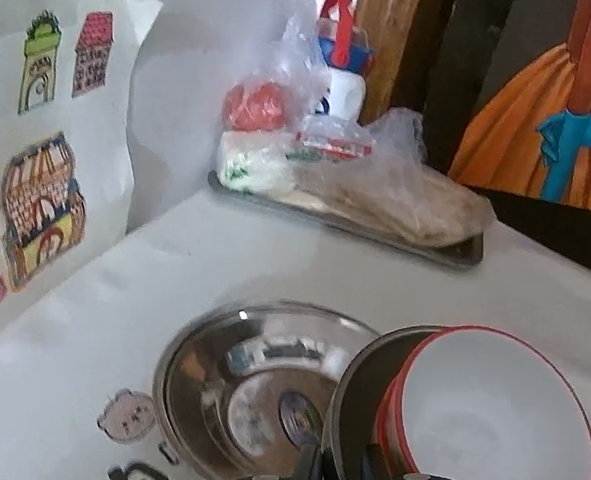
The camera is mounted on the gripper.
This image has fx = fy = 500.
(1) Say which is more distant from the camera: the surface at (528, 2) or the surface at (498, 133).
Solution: surface at (498, 133)
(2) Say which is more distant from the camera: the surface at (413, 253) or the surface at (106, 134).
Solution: surface at (413, 253)
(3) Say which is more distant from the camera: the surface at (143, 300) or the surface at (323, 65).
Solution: surface at (323, 65)
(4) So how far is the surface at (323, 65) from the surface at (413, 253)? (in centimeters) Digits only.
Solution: 24.9
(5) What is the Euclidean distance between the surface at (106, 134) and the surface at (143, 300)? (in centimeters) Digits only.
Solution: 14.4
